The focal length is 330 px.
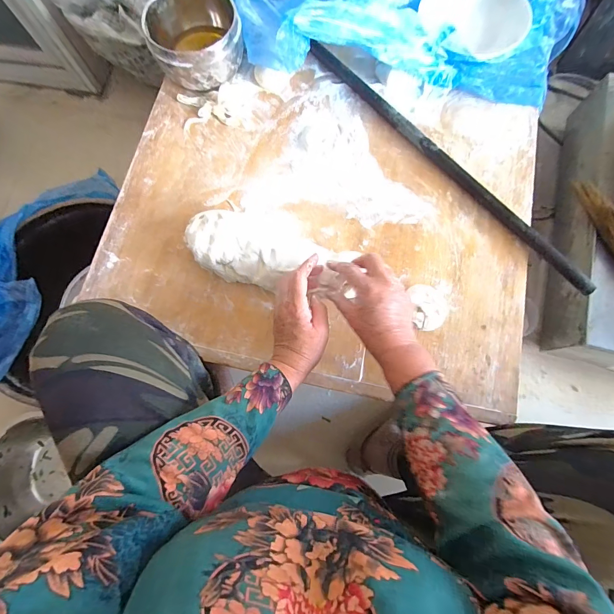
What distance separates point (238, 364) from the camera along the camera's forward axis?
49.5cm

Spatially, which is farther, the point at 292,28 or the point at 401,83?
the point at 401,83

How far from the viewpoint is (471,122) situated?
589 millimetres

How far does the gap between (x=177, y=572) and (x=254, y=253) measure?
371 mm

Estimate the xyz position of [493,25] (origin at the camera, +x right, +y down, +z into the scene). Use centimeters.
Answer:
(34.7, -52.6, 61.8)

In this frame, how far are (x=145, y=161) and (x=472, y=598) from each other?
0.712m

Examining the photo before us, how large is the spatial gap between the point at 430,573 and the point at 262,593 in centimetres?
13.3

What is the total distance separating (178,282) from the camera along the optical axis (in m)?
0.530

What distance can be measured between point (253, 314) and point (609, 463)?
45.0cm

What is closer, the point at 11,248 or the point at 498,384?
the point at 498,384

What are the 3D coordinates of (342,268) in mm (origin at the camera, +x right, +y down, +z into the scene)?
(45, -50, 429)

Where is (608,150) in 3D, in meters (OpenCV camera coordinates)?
(0.664, -0.345, 0.729)

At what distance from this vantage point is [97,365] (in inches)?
12.30

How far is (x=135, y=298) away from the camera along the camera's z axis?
52.7cm

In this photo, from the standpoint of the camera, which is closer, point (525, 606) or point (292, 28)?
point (525, 606)

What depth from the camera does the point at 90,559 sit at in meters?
0.209

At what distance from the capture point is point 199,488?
30.6cm

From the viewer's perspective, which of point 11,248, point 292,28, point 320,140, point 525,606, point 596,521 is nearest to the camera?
point 525,606

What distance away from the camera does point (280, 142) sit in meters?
0.587

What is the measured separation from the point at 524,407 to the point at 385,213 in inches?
22.53

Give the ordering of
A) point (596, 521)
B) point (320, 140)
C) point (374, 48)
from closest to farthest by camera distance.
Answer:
point (596, 521) < point (374, 48) < point (320, 140)

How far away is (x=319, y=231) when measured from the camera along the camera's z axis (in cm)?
53.6

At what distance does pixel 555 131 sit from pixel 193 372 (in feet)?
3.781
